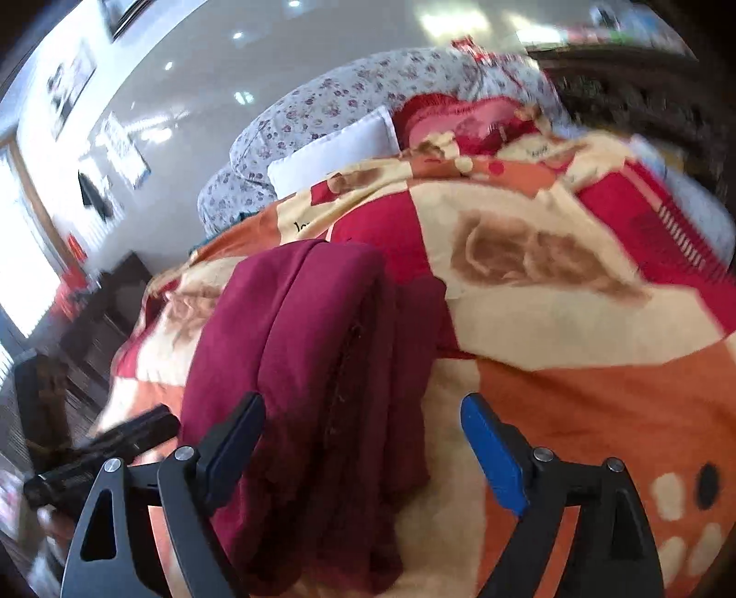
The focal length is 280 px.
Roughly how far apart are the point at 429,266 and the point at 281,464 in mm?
228

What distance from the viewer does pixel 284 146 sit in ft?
2.465

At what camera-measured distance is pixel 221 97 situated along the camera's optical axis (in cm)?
83.1

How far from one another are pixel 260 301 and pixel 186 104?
4.519 feet

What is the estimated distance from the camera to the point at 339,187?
437 millimetres

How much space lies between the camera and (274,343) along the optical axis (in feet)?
0.518

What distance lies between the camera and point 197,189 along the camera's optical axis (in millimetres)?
1146

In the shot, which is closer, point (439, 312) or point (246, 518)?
point (246, 518)

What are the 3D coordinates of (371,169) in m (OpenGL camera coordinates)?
(0.015, 0.245, -0.426)

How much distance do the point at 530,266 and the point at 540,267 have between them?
1.2 centimetres

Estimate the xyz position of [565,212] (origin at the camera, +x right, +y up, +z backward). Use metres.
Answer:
(0.247, 0.128, -0.263)

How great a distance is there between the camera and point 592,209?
0.795ft

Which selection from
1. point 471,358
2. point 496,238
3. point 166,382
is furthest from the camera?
point 166,382

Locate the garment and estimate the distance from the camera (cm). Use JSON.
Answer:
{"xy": [313, 368], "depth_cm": 13.7}

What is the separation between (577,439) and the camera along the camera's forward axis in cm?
12.0

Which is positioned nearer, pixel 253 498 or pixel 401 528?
pixel 253 498

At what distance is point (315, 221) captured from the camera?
0.432m
